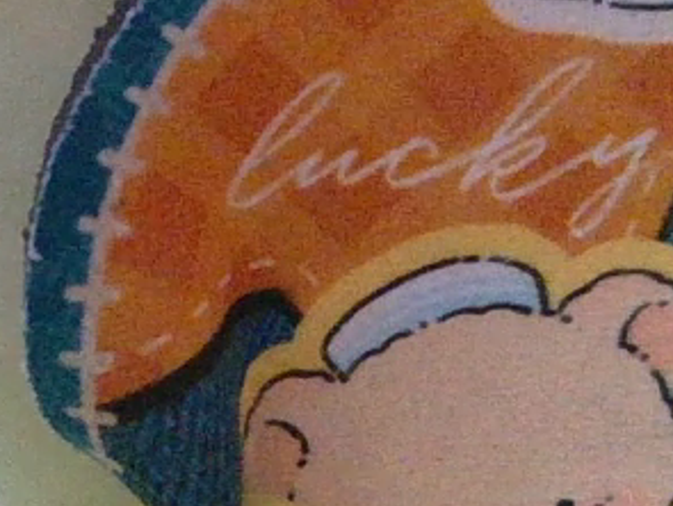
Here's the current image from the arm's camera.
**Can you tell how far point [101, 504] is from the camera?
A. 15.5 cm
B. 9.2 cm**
B. 9.2 cm

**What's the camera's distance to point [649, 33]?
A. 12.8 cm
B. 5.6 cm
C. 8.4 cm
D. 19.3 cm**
C. 8.4 cm

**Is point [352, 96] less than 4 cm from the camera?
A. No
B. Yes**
A. No

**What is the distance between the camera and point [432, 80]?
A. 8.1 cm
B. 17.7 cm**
A. 8.1 cm

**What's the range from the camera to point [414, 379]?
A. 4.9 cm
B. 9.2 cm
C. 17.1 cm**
B. 9.2 cm

